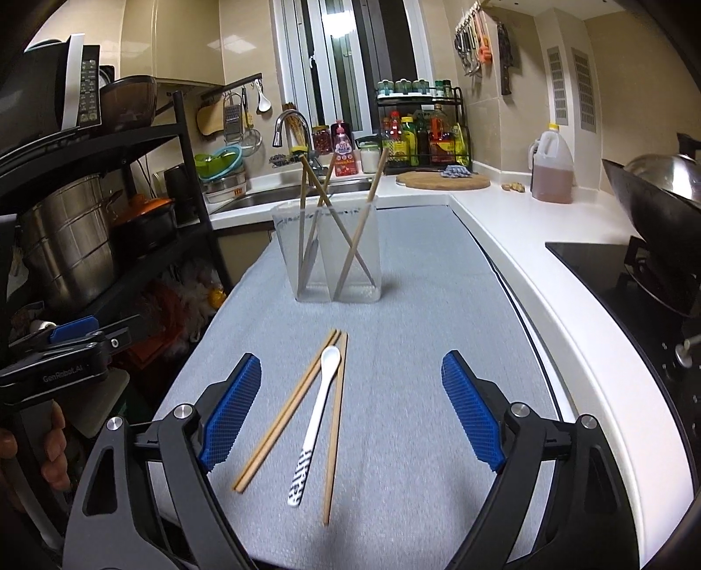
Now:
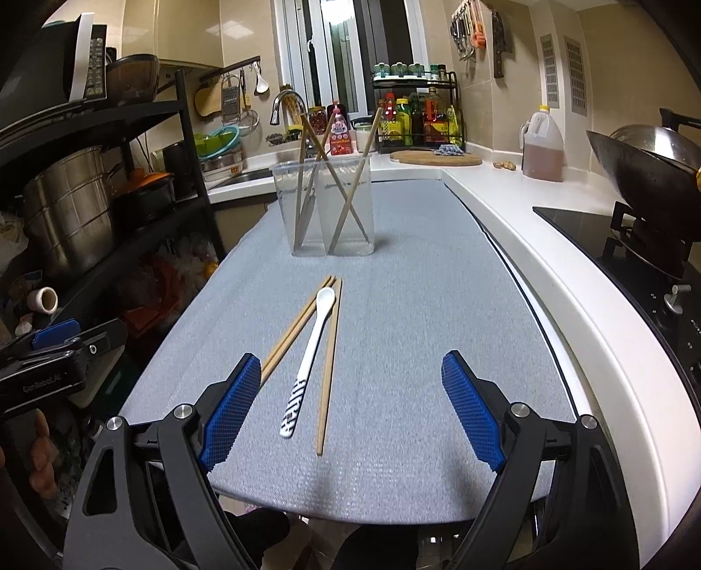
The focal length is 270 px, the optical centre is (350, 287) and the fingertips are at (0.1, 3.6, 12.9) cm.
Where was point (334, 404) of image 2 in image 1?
[340, 475]
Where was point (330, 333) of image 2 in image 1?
[335, 398]
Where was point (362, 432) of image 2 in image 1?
[366, 503]
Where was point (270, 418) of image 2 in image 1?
[278, 487]
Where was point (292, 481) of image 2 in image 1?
[300, 546]
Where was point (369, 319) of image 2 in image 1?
[375, 382]
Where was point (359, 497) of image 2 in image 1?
[362, 562]
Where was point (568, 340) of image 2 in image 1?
[575, 403]
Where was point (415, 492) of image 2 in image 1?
[414, 558]
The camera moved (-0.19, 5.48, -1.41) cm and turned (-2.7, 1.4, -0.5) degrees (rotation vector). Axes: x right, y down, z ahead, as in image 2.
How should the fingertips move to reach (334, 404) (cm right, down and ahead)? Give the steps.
In image 1: (340, 475)
Lens distortion: too large to triangulate
Depth by eye ≈ 21.3 cm
Right of the camera ≈ -1.3 cm
Down from the camera ≈ 9.9 cm
Offset = (right, down, depth) - fingertips = (-1.3, 9.9, 21.3) - (0.1, 3.6, 12.9) = (-1.4, 6.3, 8.4) cm
Between the fingers? no
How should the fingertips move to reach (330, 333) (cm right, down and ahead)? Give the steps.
In image 1: (335, 398)
Lens distortion: too large to triangulate
Depth by eye ≈ 28.4 cm
Right of the camera = (x - centre x) · depth / focal length = (330 - 350) · 28.4 / 270 = -2.1 cm
Down from the camera = (y - centre y) · depth / focal length = (333 - 287) · 28.4 / 270 = 4.8 cm
Offset = (right, down, depth) - fingertips = (-2.1, 4.8, 28.4) - (0.1, 3.6, 12.9) = (-2.2, 1.2, 15.5) cm
Between the fingers? no
